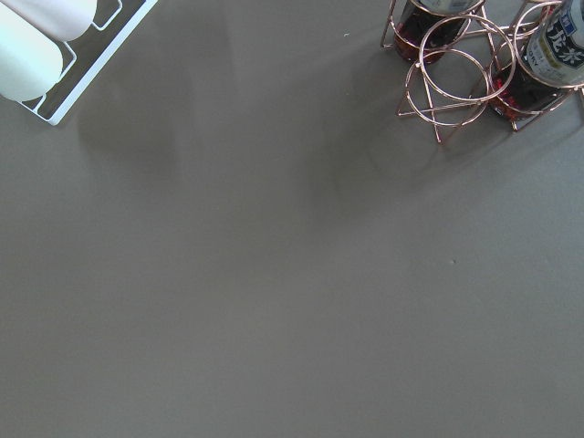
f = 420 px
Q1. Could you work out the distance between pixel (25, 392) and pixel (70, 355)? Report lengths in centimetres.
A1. 6.2 cm

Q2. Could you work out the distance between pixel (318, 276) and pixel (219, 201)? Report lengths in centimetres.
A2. 14.1 cm

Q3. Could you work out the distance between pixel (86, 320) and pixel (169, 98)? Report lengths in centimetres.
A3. 27.2 cm

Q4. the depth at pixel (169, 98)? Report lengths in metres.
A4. 0.509 m

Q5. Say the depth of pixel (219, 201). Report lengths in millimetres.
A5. 484 mm

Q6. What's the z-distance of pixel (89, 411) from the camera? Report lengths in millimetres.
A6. 449 mm

